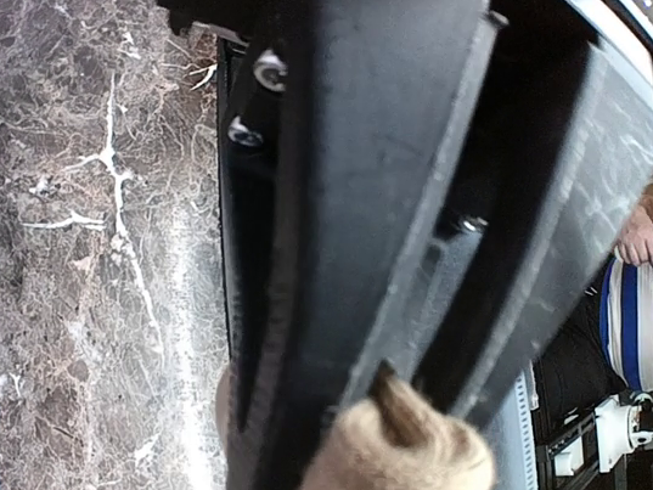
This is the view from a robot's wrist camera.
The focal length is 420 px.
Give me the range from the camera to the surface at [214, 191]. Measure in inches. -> 15.4 in
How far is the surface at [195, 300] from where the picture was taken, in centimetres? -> 34.2 cm
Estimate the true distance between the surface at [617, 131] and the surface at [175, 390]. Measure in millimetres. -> 332 mm
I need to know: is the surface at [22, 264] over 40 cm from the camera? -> No
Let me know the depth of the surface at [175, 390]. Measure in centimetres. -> 30.5 cm
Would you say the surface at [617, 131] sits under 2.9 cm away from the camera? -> No
